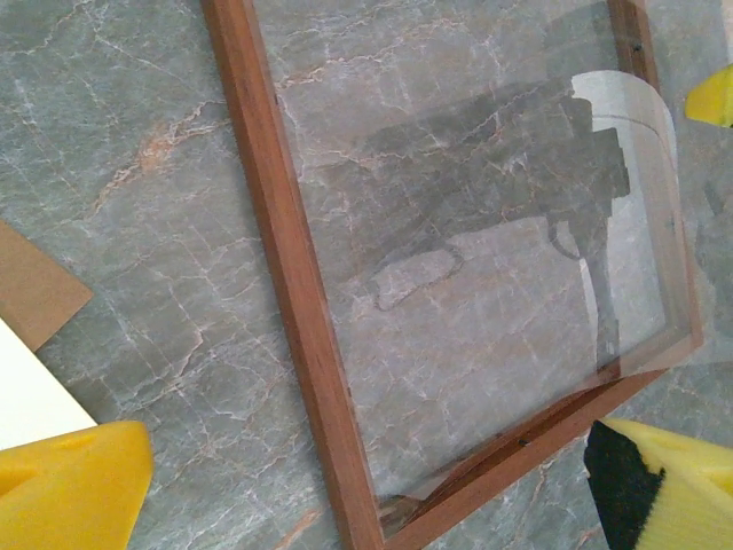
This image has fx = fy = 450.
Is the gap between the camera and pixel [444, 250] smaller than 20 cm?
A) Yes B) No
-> B
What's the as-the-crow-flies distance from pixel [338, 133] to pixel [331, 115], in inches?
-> 0.4 in
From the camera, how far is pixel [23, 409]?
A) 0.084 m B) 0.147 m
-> B
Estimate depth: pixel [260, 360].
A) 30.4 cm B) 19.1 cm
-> B
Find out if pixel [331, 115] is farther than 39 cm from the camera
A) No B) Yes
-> A
